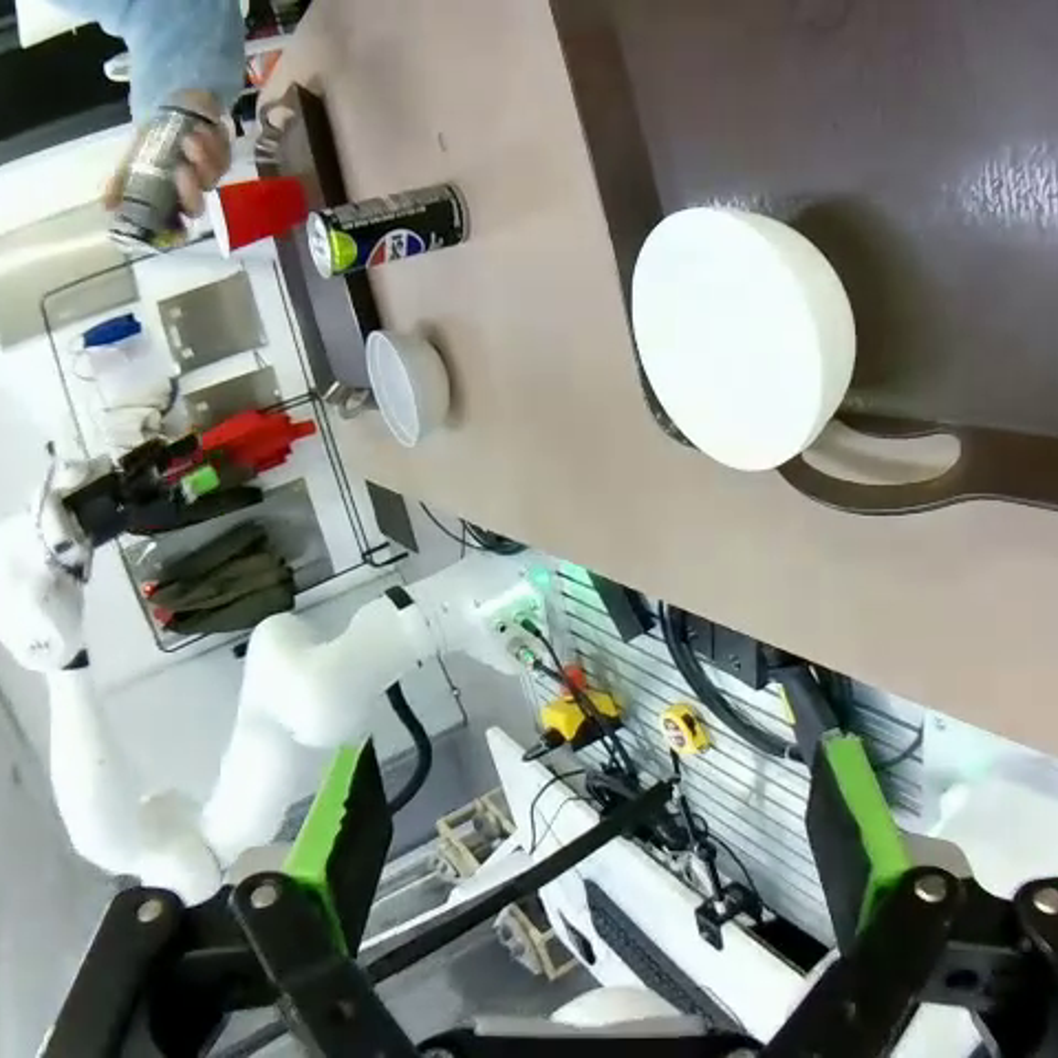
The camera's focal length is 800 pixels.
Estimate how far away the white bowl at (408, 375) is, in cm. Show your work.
Real size ≈ 9.6 cm
Edges: (394, 334), (427, 434)
Size in pixels = √((427 − 394)² + (434 − 334)²) = 105 px
Depth = focal length × real size ÷ size in pixels = 800 × 9.6 ÷ 105 = 73.1 cm
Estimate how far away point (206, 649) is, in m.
3.922
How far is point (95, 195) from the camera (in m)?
2.858
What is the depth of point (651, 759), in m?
1.005
